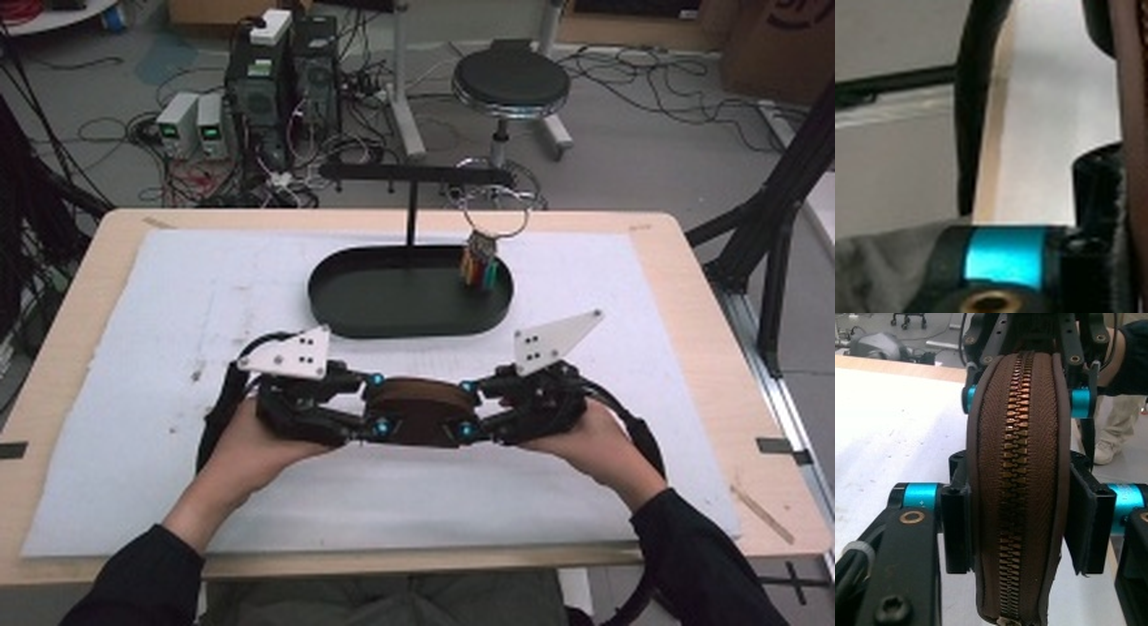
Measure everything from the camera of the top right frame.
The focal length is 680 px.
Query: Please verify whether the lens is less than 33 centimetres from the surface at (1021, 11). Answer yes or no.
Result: no
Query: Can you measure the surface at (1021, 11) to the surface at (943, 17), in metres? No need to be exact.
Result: Roughly 1.62 metres in a straight line.
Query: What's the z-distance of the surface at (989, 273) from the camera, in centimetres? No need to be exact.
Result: It's 9 centimetres away.
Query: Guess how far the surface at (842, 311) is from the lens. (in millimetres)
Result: Roughly 413 millimetres.
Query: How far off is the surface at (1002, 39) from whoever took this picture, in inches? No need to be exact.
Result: That's 16 inches.
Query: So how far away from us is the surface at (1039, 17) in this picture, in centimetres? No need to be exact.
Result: About 42 centimetres from the camera.
